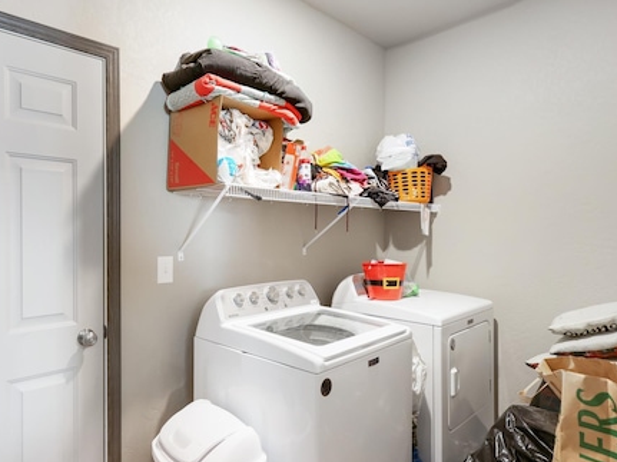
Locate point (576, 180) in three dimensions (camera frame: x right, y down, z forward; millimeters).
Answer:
(1405, -266, 2369)

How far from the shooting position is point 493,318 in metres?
2.59

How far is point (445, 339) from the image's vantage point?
2.09 meters

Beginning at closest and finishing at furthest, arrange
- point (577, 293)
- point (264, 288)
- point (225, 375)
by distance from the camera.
point (225, 375) < point (264, 288) < point (577, 293)

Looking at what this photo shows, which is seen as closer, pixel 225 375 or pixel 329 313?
pixel 225 375

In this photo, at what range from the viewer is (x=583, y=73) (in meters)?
2.36

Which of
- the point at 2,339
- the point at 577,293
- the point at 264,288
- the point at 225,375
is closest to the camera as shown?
the point at 2,339

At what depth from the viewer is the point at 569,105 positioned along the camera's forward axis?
239cm

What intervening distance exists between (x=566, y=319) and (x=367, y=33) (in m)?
2.12

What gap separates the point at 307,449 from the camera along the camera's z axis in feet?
4.49

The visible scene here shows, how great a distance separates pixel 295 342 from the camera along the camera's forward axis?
1.49 metres

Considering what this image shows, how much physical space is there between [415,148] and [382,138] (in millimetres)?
442

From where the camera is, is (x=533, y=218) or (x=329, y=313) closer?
(x=329, y=313)

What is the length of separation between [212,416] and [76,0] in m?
1.68

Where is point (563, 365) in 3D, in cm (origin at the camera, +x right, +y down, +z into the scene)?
(101, 55, 177)

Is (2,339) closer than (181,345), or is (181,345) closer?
(2,339)

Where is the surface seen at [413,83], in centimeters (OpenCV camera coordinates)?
(71, -104, 297)

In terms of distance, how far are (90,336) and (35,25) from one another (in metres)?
1.18

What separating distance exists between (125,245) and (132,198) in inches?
8.0

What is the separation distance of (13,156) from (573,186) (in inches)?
105

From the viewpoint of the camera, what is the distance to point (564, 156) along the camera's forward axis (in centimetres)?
240

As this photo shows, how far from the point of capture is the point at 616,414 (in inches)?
53.0

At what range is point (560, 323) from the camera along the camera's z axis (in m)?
2.05
